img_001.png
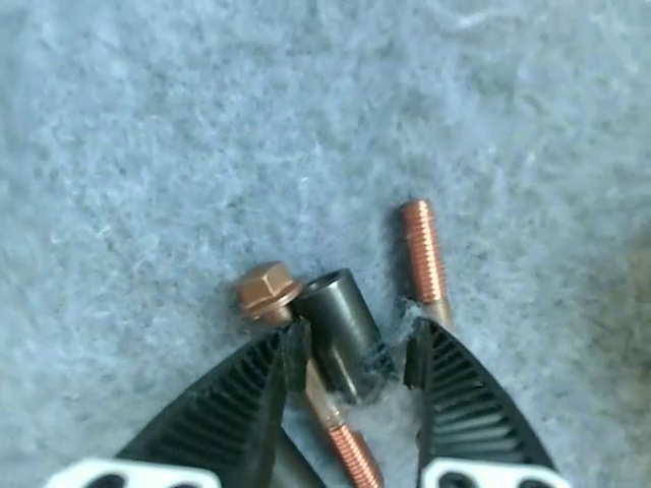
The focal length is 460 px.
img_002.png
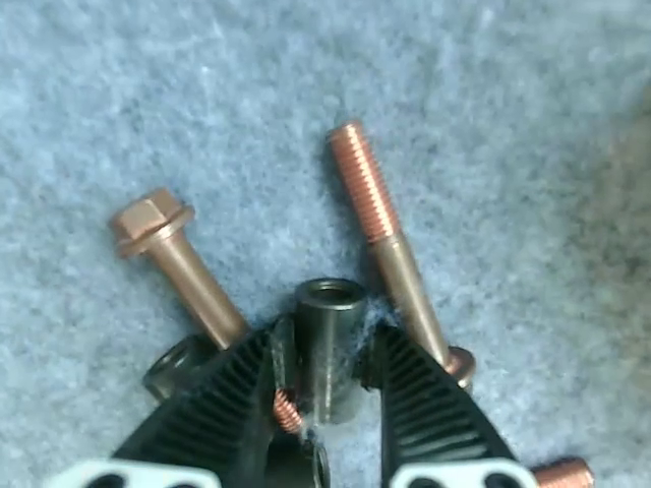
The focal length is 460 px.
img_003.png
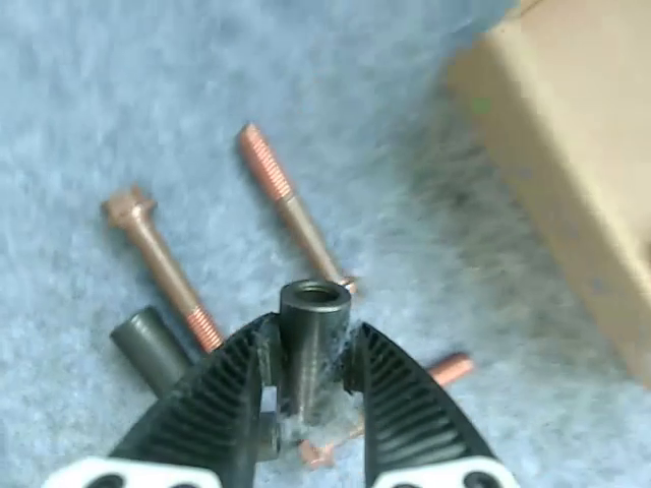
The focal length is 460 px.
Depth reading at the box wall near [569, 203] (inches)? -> approx. 5.2 inches
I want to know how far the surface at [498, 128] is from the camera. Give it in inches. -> approx. 5.7 inches
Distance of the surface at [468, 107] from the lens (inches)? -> approx. 6.3 inches
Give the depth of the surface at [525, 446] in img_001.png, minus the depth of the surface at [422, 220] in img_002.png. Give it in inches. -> -1.1 inches
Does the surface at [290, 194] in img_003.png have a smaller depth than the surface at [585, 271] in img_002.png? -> no
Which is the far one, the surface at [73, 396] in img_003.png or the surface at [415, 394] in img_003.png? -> the surface at [73, 396] in img_003.png
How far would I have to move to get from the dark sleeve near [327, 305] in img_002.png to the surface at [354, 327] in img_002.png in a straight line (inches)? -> approx. 0.4 inches
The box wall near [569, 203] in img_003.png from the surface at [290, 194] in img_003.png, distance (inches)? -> approx. 3.5 inches
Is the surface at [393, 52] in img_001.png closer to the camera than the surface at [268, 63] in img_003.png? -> yes
